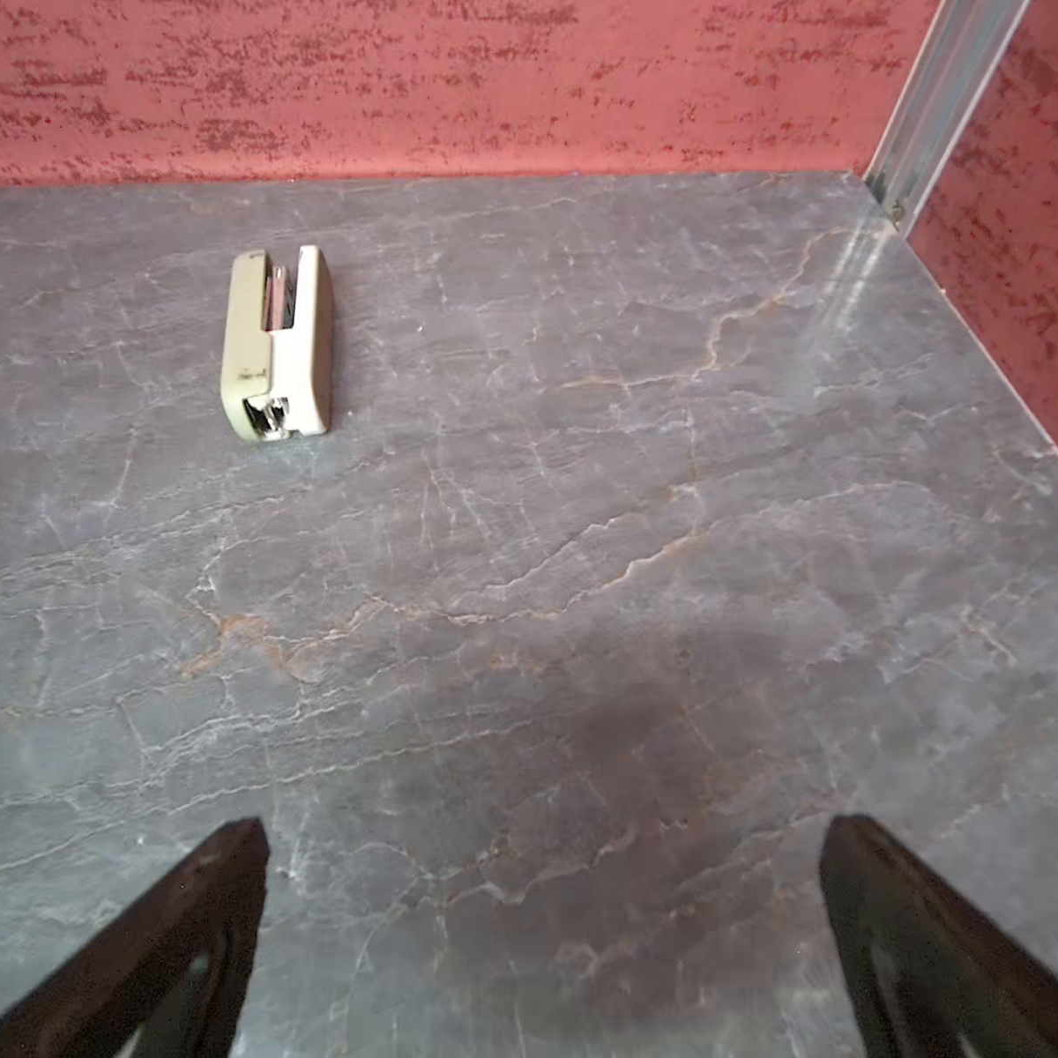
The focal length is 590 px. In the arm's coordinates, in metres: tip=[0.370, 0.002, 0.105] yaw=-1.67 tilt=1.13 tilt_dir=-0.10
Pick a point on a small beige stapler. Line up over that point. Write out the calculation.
Small beige stapler: pixel (279, 332)
Where the gripper would land: (537, 925)
Offset right in the picture ≈ -0.114 m
Offset up in the picture ≈ 0.199 m
Picture right, in the arm's axes = (cos(yaw), sin(yaw)) = (cos(-1.67), sin(-1.67)) = (-0.099, -0.995)
Picture up, in the arm's axes = (-sin(yaw), cos(yaw)) = (0.995, -0.099)
Move = offset right × picture right + offset up × picture up = -0.114 × (-0.099, -0.995) + 0.199 × (0.995, -0.099) = (0.209, 0.094) m
Goal = tip + move = (0.370, 0.002) + (0.209, 0.094) = (0.579, 0.096) m
Length of the move = √(0.209² + 0.094²) = 0.229 m
Lined up already (within 0.02 m)? 0.229 ≥ 0.02, so no
